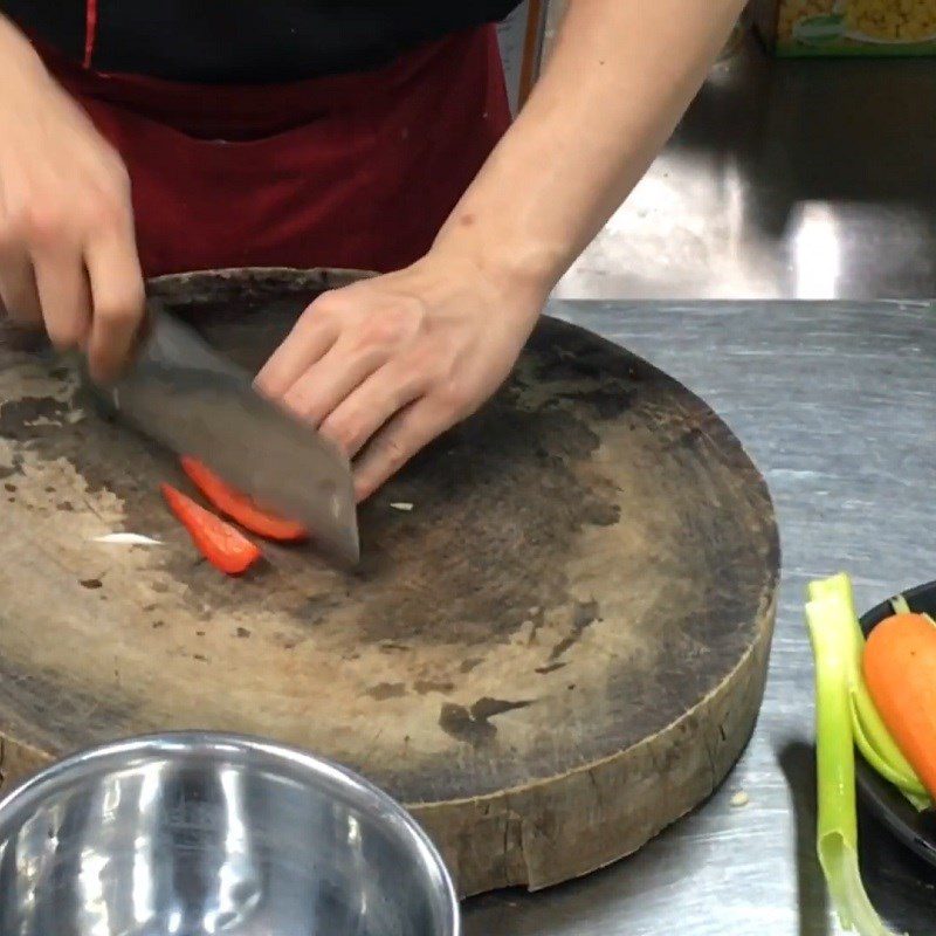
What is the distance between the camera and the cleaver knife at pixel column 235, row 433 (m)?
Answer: ~1.416 metres
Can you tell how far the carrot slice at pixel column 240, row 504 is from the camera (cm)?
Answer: ~141.6 centimetres
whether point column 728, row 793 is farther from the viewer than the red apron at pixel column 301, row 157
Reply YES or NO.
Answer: NO
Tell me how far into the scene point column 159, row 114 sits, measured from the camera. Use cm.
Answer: ~160.1 centimetres
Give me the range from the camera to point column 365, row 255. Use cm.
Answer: ~172.4 centimetres
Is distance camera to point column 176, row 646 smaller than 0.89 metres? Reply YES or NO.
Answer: NO
